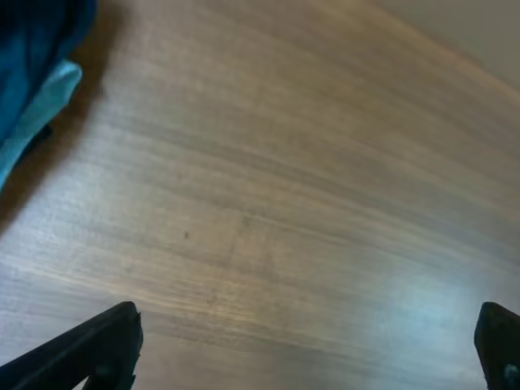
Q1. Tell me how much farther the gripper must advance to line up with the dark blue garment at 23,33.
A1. 7.2 inches

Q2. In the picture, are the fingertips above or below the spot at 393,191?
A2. below

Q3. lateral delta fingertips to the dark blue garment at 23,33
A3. 7.5 inches to the left

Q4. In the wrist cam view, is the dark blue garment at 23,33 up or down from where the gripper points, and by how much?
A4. 2.7 inches up

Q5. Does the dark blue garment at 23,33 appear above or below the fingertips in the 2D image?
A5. above

